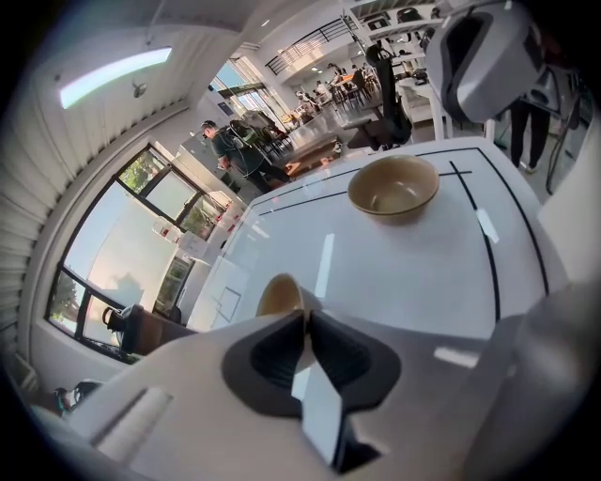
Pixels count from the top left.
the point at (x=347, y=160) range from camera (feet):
6.4
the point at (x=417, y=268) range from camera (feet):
0.5
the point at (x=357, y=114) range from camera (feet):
8.9
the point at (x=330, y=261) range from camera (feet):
0.7
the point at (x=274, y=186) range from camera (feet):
9.7
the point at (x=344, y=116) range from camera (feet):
9.8
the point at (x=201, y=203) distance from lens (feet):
8.5
